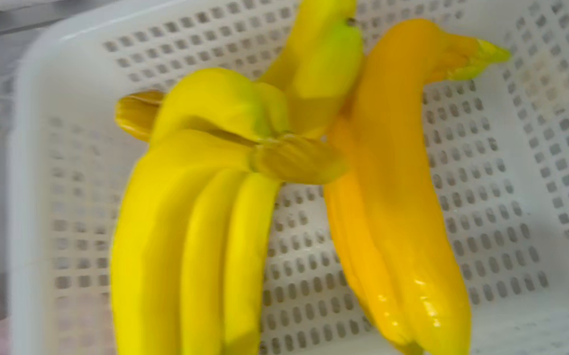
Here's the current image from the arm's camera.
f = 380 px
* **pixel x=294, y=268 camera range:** 0.28 m
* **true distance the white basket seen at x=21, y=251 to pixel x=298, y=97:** 0.17 m
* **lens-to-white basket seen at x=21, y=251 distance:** 0.21 m
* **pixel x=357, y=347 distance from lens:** 0.26 m
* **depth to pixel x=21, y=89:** 0.24 m
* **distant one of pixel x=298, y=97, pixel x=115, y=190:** Pixel x=115, y=190
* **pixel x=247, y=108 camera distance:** 0.20 m
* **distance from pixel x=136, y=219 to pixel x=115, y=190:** 0.07 m
